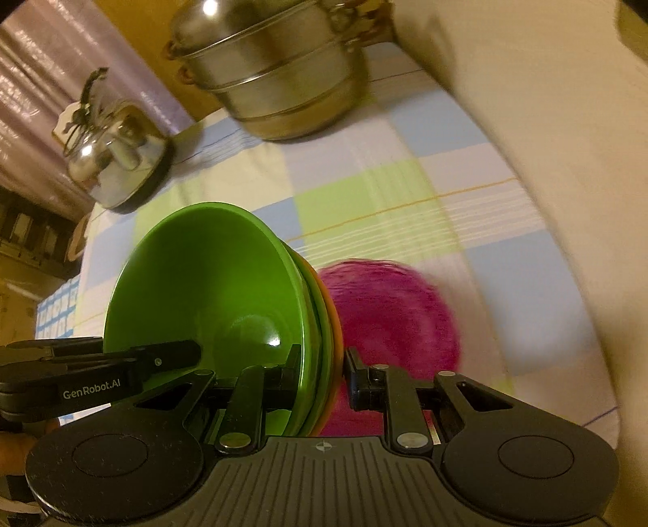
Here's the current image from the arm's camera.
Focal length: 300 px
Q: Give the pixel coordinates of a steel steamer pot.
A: (280, 77)
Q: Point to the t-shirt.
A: No t-shirt in this image.
